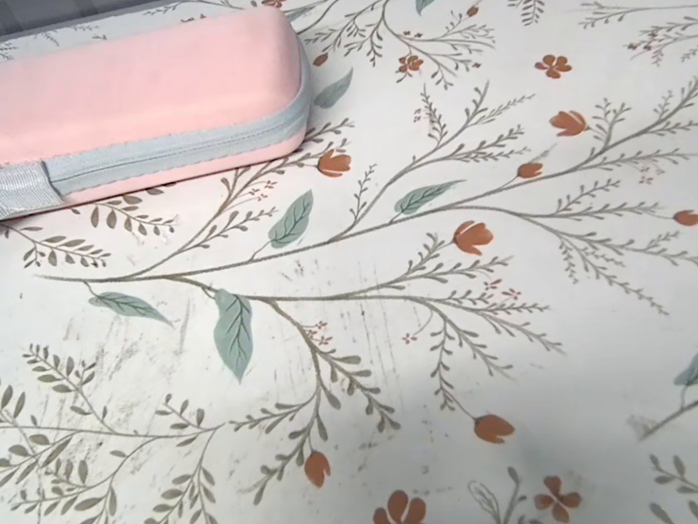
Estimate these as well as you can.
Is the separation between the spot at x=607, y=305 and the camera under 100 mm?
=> No.
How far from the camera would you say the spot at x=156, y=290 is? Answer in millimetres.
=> Approx. 233 mm.
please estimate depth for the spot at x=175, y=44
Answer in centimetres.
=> Approx. 26.7 cm.
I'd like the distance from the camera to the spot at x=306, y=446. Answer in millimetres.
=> Approx. 184 mm.
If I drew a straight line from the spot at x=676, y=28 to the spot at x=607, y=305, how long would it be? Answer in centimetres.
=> Approx. 16.9 cm.
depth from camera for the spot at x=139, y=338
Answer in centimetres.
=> Approx. 22.0 cm.
